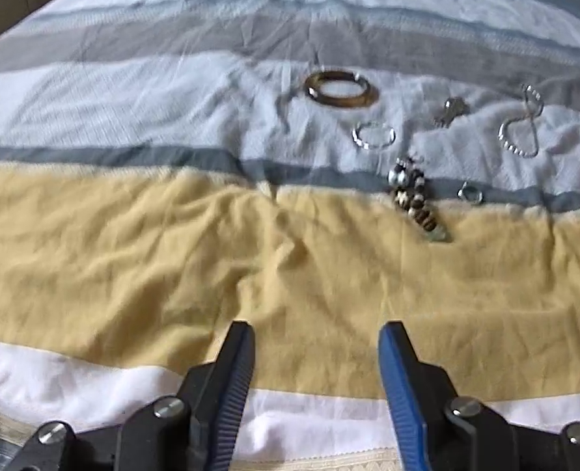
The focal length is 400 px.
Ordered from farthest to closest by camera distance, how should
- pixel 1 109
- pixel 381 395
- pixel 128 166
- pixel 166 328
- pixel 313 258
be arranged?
pixel 1 109 > pixel 128 166 > pixel 313 258 > pixel 166 328 > pixel 381 395

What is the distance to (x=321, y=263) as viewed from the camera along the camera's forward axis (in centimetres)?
27.2

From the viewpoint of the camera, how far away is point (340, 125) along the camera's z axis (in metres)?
0.371

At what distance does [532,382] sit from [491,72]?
42.6cm

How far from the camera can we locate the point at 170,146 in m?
0.345

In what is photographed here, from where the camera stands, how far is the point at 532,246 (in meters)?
0.282

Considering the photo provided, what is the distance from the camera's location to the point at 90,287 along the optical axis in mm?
254

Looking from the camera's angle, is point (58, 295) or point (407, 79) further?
point (407, 79)

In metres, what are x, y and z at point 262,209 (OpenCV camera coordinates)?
(-0.021, -0.020, 0.297)

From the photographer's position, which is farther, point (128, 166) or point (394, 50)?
point (394, 50)

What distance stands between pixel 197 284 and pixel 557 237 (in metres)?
0.294

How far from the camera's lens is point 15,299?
0.246m

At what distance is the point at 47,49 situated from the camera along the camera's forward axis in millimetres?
508

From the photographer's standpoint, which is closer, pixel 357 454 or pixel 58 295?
pixel 357 454

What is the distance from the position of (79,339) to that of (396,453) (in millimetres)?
202

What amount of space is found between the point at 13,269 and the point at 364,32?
20.38 inches

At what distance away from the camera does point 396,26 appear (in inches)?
21.26

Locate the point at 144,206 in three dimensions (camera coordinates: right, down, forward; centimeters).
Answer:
(-11.5, -2.2, 30.2)

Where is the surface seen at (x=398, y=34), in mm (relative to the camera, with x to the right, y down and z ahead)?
(156, -296, 518)

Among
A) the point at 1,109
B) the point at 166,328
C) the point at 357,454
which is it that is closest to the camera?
the point at 357,454

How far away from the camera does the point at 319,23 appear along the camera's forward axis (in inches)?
20.77

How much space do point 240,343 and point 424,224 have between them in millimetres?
217

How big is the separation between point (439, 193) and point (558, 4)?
1002 millimetres
